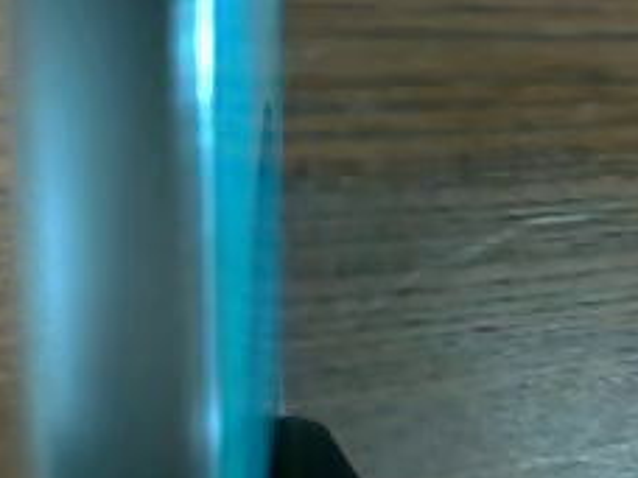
measured depth of pixel (376, 392) ... 122 millimeters.
pixel (314, 294) distance to camera ... 114 millimeters.
which nearer pixel (345, 353) or pixel (594, 403) ... Pixel (345, 353).
depth to pixel (415, 364) ... 123 millimeters.
pixel (561, 4) z distance from camera ... 115 millimeters.
pixel (381, 297) distance from viewpoint ... 118 millimeters.
